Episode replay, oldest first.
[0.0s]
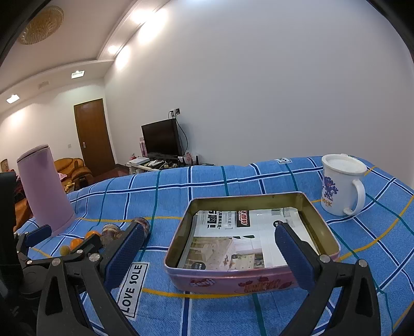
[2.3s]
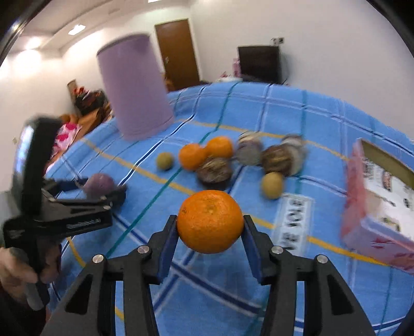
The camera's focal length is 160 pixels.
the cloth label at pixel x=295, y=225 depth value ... 135 millimetres
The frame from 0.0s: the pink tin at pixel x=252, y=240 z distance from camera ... 224 millimetres
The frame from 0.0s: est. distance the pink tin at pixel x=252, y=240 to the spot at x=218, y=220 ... 75 millimetres
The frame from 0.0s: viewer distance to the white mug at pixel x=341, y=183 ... 202 millimetres
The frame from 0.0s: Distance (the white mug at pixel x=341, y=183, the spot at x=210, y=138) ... 1470 millimetres
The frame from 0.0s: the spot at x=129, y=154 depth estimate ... 3136 millimetres
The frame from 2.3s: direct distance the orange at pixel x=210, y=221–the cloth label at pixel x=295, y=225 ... 96 millimetres
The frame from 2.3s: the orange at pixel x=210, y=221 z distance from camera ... 94 millimetres
